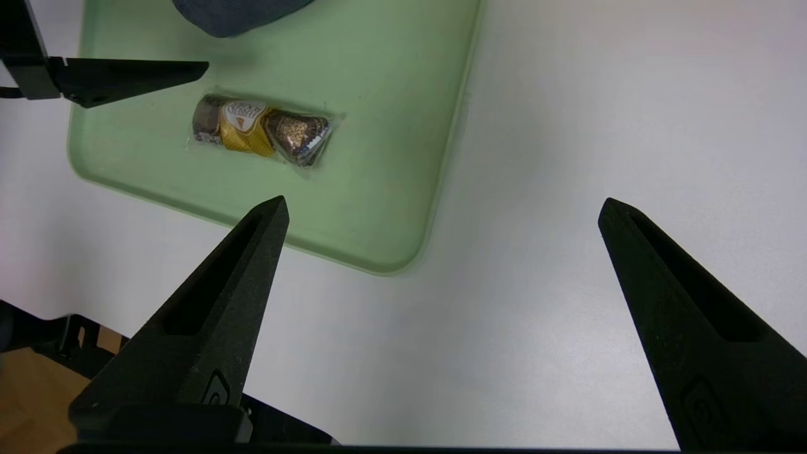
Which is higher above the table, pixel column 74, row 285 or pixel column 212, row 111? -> pixel column 212, row 111
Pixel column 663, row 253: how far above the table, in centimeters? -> 19
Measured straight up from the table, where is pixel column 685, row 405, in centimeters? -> 21
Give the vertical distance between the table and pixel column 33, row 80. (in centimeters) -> 15
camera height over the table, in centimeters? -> 29
